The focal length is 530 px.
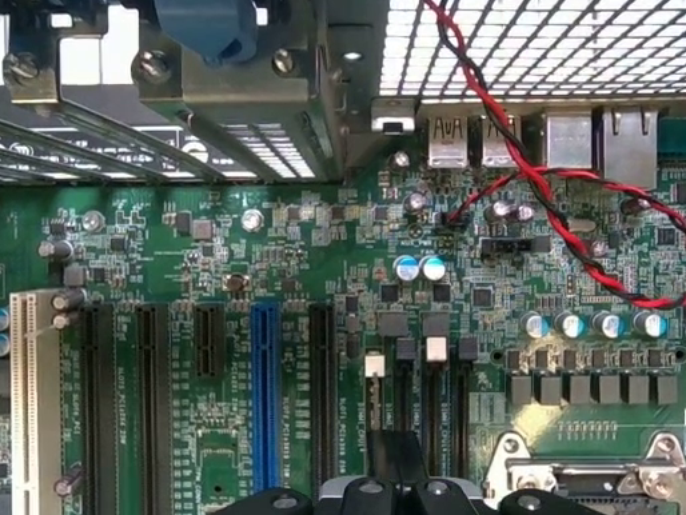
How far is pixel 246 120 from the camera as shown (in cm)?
9.2

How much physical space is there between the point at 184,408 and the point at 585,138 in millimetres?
167

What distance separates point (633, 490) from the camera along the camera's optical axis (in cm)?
18.9

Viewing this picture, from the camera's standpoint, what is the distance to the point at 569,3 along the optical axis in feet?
0.304

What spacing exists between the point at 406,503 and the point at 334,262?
0.103 metres

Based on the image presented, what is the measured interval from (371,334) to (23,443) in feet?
0.416

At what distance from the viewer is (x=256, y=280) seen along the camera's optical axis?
0.194m

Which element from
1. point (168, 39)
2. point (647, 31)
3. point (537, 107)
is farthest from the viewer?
point (537, 107)

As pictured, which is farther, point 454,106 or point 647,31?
point 454,106

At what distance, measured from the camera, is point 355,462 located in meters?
0.194

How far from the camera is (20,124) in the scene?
0.104 meters

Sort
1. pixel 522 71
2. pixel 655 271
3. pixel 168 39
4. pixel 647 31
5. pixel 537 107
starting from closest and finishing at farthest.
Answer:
pixel 168 39
pixel 647 31
pixel 522 71
pixel 537 107
pixel 655 271

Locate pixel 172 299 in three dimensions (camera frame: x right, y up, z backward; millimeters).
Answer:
(-63, -15, -195)

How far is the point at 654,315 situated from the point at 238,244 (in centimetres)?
15.0

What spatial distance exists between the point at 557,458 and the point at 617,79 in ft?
0.437

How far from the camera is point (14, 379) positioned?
0.182 m

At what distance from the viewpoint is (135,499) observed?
0.197 metres

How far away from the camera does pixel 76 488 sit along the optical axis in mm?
197

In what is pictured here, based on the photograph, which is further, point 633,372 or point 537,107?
point 633,372

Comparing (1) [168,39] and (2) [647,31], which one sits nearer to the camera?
(1) [168,39]

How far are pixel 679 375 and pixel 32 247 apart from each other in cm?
24.3

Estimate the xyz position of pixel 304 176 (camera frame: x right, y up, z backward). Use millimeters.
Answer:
(-13, 27, -177)

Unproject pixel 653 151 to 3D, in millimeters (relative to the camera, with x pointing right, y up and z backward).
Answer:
(96, 33, -158)
